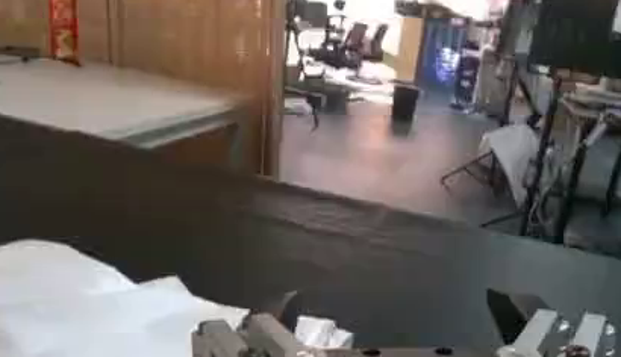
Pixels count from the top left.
camera to the surface at column 430, row 35 distance pls
I need it in metres. No need to be exact.

roughly 6.2m

What is the depth value of the surface at column 436, row 2 (metres)? No need to be exact.

roughly 6.1m

Work out how far the surface at column 377, row 35 is from the camera's viewpoint. I need it in metres. No need to be exact.

roughly 6.1m

Tell me the distance from the viewpoint to the surface at column 205, row 270. I need it in metres. No need to be exact.

roughly 0.5m

So how far is the surface at column 377, row 35 from the surface at column 436, row 2 (metres)? No need to be exact.

roughly 0.9m

What distance is the surface at column 444, row 319 from the camera at (metres)? No need to be exact.

roughly 0.4m

How far apart are the surface at column 167, row 99 and the surface at column 444, row 319 in real space, point to point (metres)? No need to be exact.

roughly 0.9m

